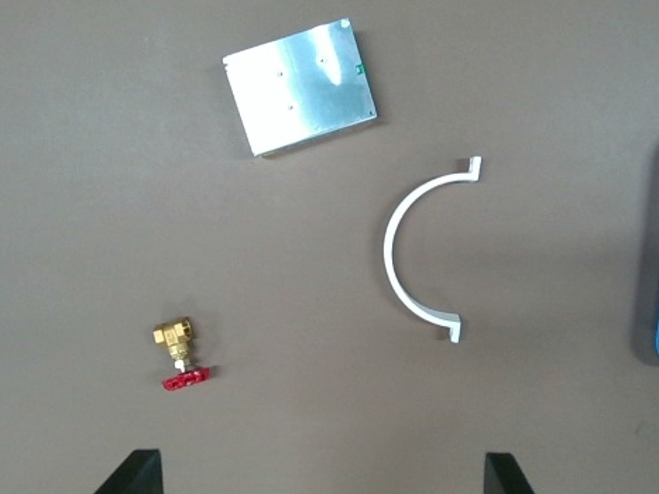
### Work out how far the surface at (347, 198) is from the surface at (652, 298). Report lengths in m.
about 0.363m

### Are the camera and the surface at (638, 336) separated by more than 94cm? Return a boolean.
false

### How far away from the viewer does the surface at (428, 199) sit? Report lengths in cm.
about 59.4cm

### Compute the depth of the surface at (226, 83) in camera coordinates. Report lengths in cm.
about 59.0cm

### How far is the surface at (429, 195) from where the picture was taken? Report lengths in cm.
about 59.4cm

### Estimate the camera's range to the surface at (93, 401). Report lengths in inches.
about 25.1in

